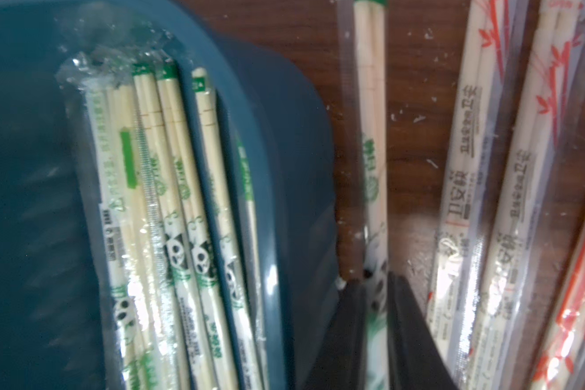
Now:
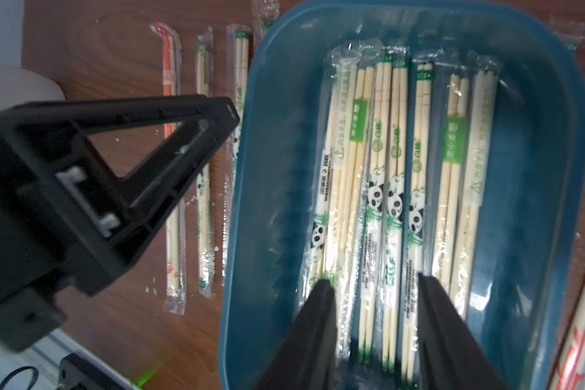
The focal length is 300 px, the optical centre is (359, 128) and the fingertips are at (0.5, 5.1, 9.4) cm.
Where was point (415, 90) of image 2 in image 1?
[195, 106]
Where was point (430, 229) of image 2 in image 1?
[244, 288]
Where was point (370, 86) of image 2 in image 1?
[132, 110]
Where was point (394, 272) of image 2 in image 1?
[218, 341]
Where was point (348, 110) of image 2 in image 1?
[113, 148]
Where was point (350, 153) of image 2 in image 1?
[131, 202]
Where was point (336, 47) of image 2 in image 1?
[60, 67]
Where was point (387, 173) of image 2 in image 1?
[181, 220]
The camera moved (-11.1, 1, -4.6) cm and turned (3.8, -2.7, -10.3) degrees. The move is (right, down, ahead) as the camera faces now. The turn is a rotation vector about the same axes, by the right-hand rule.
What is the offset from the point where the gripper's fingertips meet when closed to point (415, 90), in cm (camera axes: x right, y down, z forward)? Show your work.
In image 1: (195, 106)
Lens distortion: small
Without the rotation = (195, 106) rotated by (-3.8, 2.7, 10.3) degrees = (218, 99)
Disparity in x = 218 - 415 = -197 px
Pixels from centre = 218 - 359 = -141 px
Depth = (focal length × move right - pixels from centre × move ahead) / disparity = (300 × (-11.1) - (-141) × (-4.6)) / (-197) = (-3330 - 648.6) / (-197) = -3978.6 / (-197) = 20.2 cm
Right of the camera ≈ 3.7 cm
Down from the camera ≈ -2.4 cm
From the fingertips = (right, down, depth) - fingertips = (3.7, -2.4, 20.2) - (0.5, 5.1, 9.4) = (3.2, -7.5, 10.8) cm
Between the fingers? no
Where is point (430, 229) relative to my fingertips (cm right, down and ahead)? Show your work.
In image 1: (244, 288)
Lens distortion: small
Without the rotation = (244, 288) rotated by (-3.8, 2.7, 10.3) degrees = (227, 288)
Disparity in x = 227 - 430 = -203 px
Pixels from centre = 227 - 359 = -132 px
Depth = (focal length × move right - pixels from centre × move ahead) / disparity = (300 × (-11.1) - (-132) × (-4.6)) / (-203) = (-3330 - 607.2) / (-203) = -3937.2 / (-203) = 19.4 cm
Right of the camera ≈ 4.5 cm
Down from the camera ≈ 6.1 cm
From the fingertips = (right, down, depth) - fingertips = (4.5, 6.1, 19.4) - (0.5, 5.1, 9.4) = (4.0, 1.0, 10.0) cm
Between the fingers? no
